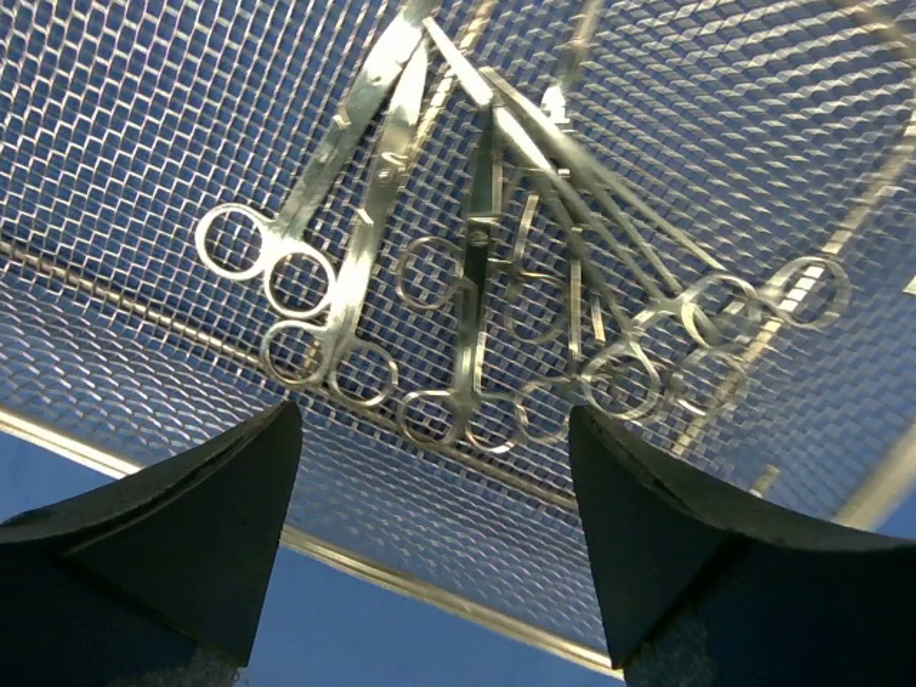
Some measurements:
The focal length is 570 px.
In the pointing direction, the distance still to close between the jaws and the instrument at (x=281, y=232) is 3.0 inches.
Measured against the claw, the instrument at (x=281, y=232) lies left.
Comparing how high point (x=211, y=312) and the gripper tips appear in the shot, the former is higher.
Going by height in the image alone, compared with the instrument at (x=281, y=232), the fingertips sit lower.
